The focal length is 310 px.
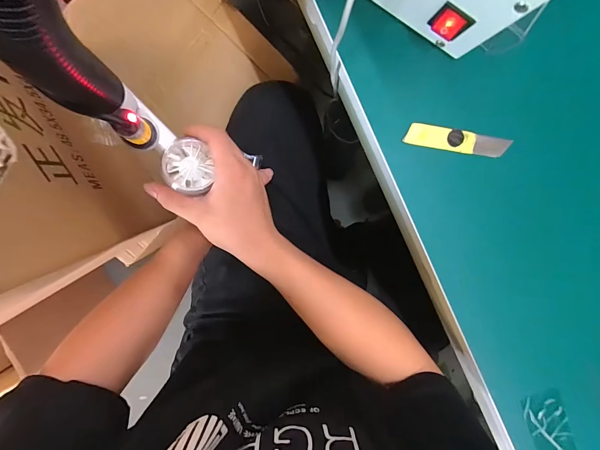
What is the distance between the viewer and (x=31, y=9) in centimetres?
10.0

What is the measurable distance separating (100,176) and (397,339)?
1.342ft

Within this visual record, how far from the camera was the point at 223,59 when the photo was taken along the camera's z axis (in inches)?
21.69

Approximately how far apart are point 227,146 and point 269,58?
337mm

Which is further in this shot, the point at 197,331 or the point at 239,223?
the point at 197,331

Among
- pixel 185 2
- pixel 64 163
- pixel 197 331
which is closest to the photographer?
pixel 64 163

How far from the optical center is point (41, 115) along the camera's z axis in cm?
36.0

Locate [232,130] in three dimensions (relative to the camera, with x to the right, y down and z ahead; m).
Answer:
(-0.106, -0.149, 0.491)

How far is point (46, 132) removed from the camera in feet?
1.164

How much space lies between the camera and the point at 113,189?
41.2 centimetres

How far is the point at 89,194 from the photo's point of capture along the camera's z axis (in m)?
0.364

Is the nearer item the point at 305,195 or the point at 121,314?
the point at 121,314

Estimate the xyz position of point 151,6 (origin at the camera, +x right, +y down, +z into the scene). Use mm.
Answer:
(-250, -369, 525)

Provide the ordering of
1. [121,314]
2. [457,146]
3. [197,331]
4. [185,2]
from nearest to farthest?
[457,146] < [121,314] < [197,331] < [185,2]

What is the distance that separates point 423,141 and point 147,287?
317mm

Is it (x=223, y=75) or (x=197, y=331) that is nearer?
(x=197, y=331)

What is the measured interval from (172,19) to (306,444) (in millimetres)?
639

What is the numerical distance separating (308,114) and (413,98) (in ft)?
1.018

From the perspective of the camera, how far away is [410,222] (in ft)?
0.983

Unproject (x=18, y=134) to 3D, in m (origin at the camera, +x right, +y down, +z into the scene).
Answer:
(-0.278, -0.090, 0.307)

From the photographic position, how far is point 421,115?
67.2cm

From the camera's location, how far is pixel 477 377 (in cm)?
33.0

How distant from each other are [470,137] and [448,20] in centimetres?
10.0
